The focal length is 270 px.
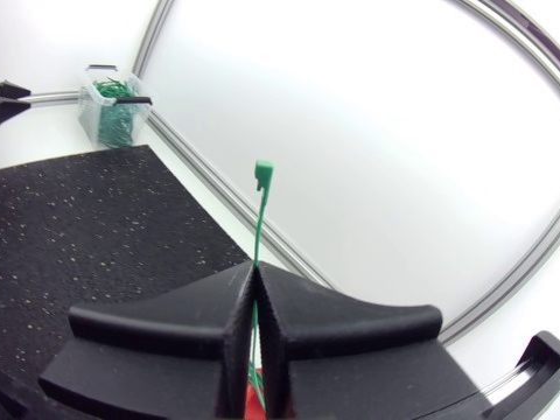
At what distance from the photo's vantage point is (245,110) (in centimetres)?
67.7

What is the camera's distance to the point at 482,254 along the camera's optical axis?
455mm

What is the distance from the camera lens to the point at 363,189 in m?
0.573

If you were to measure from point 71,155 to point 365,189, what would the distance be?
733 millimetres

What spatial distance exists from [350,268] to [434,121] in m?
0.394

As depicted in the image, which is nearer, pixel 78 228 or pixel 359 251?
pixel 78 228

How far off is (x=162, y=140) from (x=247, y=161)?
1.096 feet

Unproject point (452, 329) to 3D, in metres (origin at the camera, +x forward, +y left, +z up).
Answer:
(0.487, -0.414, -0.287)

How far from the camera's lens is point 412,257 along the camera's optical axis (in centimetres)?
54.7

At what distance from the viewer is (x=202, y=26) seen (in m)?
0.672

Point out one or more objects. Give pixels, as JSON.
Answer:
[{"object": "tie", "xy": [260, 222]}]

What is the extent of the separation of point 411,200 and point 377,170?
0.322ft

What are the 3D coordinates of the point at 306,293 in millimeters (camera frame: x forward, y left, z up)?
(67, -7, -22)

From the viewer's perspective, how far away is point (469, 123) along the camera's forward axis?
411 millimetres

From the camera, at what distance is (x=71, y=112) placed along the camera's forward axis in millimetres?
653

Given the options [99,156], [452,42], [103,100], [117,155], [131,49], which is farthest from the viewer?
[131,49]

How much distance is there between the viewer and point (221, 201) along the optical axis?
0.734m

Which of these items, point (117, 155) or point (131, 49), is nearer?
point (117, 155)
